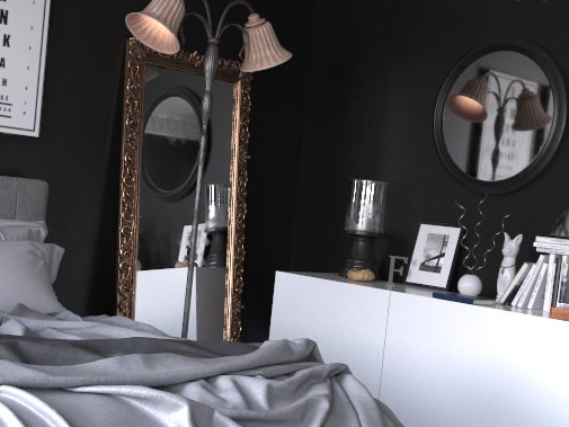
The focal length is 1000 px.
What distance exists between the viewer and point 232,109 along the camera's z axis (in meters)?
6.52

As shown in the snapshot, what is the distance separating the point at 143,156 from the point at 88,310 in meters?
0.98

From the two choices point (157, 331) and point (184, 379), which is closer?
point (184, 379)

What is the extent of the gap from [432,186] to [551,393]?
1798mm

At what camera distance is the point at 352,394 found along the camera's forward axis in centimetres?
359

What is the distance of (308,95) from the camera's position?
7052mm

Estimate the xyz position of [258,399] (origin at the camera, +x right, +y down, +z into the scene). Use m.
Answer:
(-0.09, 0.63, 3.36)

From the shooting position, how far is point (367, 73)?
6672 mm

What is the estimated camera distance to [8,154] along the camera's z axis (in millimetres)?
5476

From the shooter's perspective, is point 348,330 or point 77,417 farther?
point 348,330

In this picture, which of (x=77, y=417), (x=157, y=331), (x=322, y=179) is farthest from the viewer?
(x=322, y=179)

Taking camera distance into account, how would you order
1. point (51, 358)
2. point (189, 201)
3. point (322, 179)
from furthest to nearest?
point (322, 179), point (189, 201), point (51, 358)

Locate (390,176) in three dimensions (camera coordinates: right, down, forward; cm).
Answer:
(68, -24, 648)

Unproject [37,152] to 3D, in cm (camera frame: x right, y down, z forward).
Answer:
(-138, -34, 560)

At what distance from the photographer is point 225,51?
6504mm

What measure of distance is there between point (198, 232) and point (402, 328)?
5.03 ft

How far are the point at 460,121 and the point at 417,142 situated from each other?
1.18 feet

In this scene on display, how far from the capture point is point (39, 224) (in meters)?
5.41

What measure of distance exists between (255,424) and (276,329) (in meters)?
2.96

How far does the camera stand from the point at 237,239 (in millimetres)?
6506

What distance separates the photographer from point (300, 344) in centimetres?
397

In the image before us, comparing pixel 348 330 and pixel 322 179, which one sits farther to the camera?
pixel 322 179

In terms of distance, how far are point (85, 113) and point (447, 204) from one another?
7.35ft
